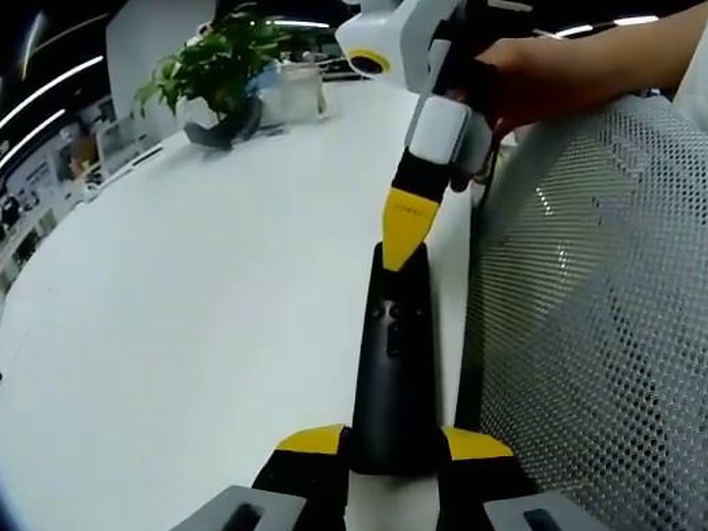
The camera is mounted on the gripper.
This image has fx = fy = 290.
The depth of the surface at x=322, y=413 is 12.9 centimeters.
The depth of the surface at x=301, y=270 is 20.9 centimeters.
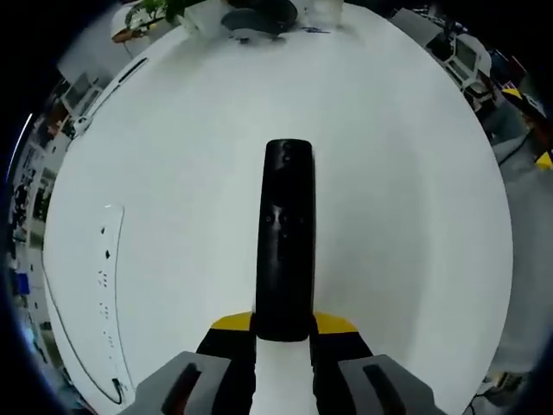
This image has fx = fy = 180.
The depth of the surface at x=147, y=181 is 15.3 centimeters.
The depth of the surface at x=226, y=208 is 14.4 centimeters.
